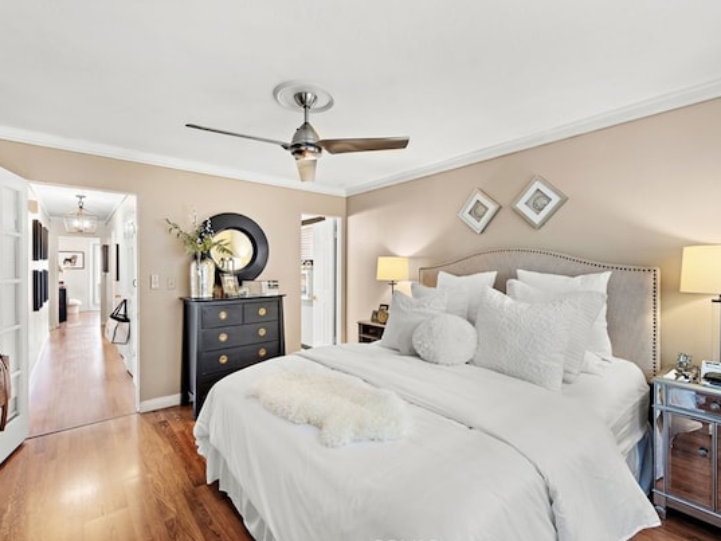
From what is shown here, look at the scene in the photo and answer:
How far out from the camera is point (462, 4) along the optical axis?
1501 millimetres

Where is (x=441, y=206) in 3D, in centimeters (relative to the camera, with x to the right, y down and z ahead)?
(84, -67, 376)

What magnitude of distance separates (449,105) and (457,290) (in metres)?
1.34

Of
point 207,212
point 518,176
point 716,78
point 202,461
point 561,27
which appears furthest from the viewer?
point 207,212

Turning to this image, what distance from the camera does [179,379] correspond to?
370 centimetres

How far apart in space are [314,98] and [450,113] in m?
0.96

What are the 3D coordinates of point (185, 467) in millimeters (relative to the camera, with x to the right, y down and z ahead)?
(-1197, 1358, 2517)

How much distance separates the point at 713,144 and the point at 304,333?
5.15 m

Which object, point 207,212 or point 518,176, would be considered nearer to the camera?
point 518,176

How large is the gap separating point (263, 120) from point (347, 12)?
1.24m

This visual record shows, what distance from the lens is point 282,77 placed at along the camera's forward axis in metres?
2.07

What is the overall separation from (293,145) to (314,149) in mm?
129

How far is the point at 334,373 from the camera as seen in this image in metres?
2.10

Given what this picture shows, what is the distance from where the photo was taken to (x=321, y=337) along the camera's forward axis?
5.48 meters

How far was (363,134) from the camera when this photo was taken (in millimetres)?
2896

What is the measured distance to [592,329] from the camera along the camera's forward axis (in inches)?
87.5

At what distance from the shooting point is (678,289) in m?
2.24

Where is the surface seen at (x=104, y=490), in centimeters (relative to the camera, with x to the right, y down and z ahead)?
(-157, 135, 226)

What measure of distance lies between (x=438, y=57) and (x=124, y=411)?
3.94 meters

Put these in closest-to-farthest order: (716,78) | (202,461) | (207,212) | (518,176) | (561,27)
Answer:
1. (561,27)
2. (716,78)
3. (202,461)
4. (518,176)
5. (207,212)

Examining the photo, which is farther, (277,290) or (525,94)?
(277,290)

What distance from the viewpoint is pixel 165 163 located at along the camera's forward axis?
3591 mm

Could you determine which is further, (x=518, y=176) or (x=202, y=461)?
(x=518, y=176)
